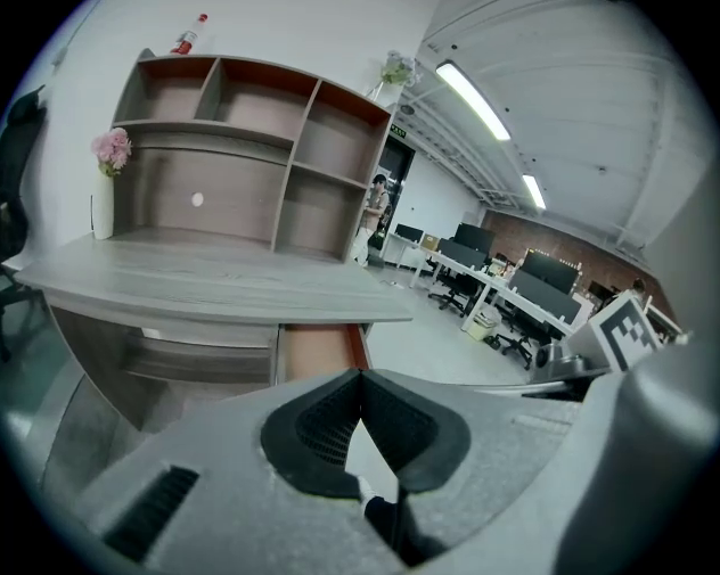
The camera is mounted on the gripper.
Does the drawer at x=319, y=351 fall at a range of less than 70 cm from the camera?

yes

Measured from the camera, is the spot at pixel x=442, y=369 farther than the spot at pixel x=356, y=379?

yes

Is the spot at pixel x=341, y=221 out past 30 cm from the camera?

yes

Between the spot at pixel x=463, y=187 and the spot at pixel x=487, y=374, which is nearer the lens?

the spot at pixel x=487, y=374

